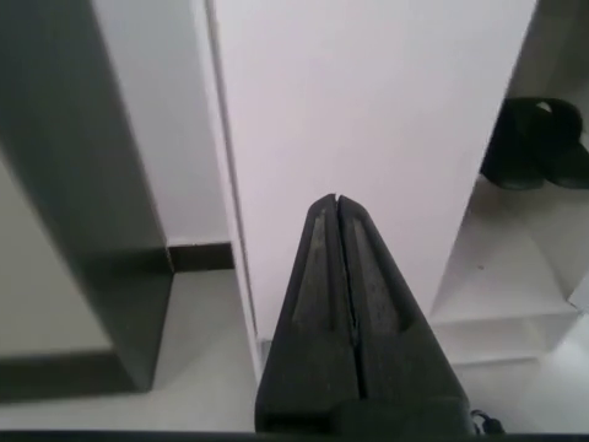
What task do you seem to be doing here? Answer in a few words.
Approaching a white shoe cabinet
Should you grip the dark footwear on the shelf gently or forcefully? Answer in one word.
Gently
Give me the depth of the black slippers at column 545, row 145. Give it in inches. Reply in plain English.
Close to 20.1 inches.
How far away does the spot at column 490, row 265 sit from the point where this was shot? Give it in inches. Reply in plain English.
Depth: 25.9 inches.
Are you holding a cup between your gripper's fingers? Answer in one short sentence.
No, there is no cup between them.
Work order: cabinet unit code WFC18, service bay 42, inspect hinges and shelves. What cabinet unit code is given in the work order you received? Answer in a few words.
Unit code WFC18
